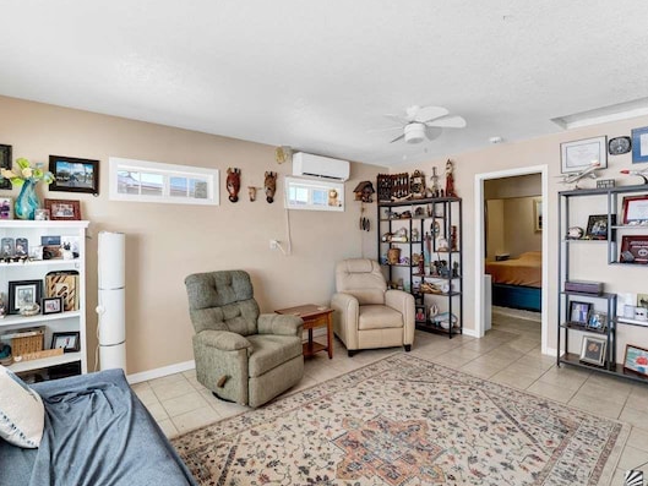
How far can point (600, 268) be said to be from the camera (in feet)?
11.2

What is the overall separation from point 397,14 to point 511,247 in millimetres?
6931

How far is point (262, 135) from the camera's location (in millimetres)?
3694

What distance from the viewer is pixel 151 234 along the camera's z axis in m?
3.27

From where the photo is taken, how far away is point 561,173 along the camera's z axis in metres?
3.64

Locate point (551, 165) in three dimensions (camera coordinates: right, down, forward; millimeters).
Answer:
(2514, -853, 3716)

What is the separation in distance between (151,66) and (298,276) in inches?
111

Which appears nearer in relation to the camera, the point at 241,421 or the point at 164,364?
the point at 241,421

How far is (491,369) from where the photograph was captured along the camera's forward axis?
3443 mm

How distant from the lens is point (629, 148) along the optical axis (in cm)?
319

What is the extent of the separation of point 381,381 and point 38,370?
9.53 feet

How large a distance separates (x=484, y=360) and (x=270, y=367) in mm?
2376

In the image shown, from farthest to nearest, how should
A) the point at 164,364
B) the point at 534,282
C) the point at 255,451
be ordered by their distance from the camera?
the point at 534,282, the point at 164,364, the point at 255,451

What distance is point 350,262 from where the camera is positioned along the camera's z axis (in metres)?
4.63

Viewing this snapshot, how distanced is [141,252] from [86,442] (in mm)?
2006

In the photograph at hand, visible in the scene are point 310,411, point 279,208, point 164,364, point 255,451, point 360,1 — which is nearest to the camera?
point 360,1

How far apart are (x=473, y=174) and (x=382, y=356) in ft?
8.58

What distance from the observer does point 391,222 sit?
17.6 feet

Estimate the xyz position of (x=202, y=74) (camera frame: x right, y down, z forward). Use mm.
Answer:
(-833, -1161, 2298)

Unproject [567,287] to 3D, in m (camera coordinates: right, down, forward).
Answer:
(2.48, 0.45, 3.44)

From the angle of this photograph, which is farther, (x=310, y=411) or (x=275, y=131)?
(x=275, y=131)

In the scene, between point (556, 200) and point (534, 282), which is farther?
point (534, 282)

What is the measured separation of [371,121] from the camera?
3236mm
